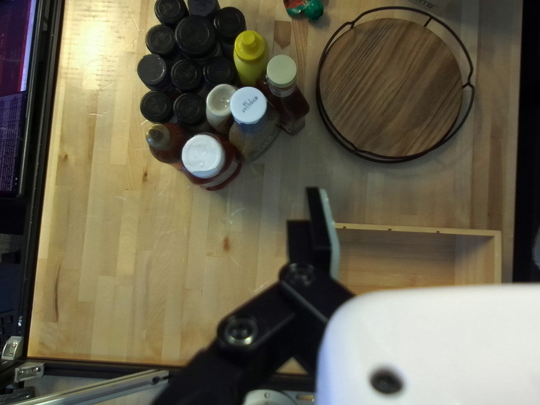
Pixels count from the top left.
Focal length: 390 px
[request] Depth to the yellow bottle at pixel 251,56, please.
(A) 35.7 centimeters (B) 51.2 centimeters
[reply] (B) 51.2 centimeters
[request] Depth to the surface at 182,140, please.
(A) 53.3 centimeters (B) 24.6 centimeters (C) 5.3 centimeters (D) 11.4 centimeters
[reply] (A) 53.3 centimeters
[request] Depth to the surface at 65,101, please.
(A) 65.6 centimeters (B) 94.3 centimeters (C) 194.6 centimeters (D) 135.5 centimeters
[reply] (A) 65.6 centimeters
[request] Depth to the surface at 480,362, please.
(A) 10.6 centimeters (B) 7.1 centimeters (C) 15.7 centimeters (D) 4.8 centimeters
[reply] (B) 7.1 centimeters
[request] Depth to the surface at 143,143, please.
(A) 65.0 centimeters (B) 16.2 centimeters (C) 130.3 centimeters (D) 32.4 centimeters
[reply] (A) 65.0 centimeters
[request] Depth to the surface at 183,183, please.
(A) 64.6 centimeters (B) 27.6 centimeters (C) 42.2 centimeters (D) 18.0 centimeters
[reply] (A) 64.6 centimeters
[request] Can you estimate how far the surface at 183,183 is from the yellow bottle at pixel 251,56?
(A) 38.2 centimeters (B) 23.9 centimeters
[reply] (B) 23.9 centimeters
